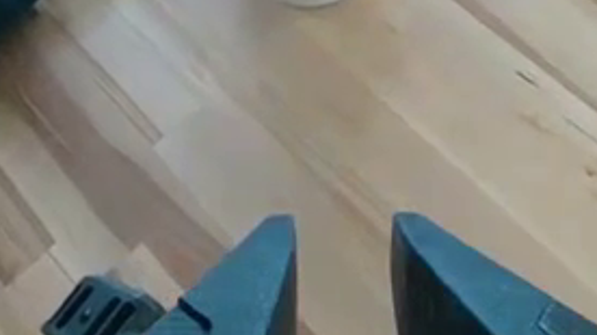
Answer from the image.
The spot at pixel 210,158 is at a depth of 47 cm.
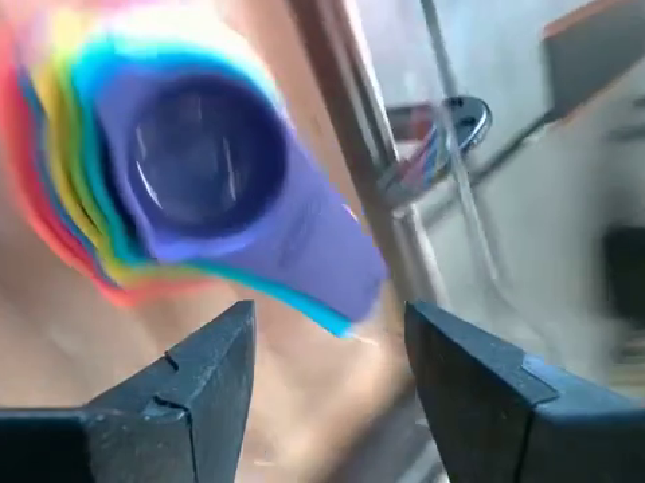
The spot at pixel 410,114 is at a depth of 27 cm.
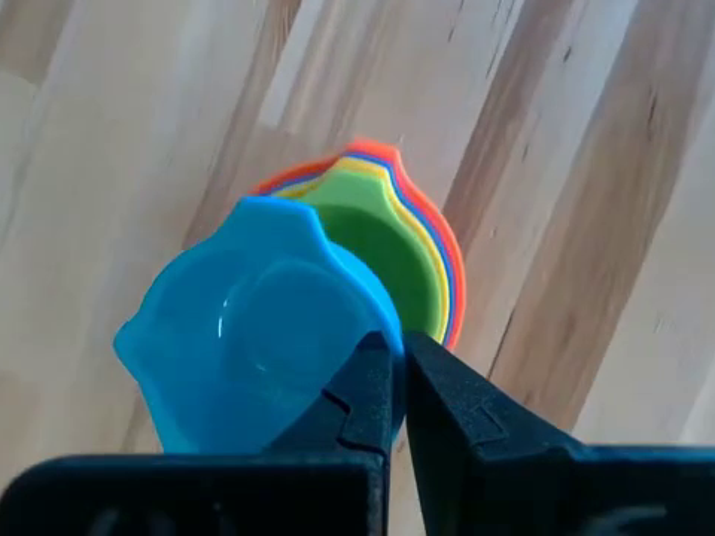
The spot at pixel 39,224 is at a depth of 21 cm.
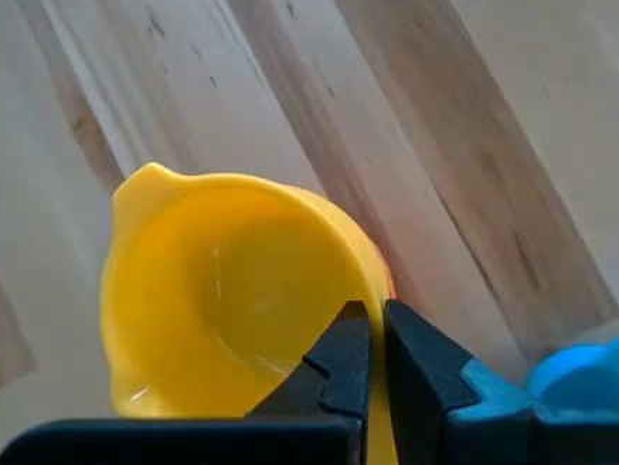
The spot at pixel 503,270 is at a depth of 19 cm.
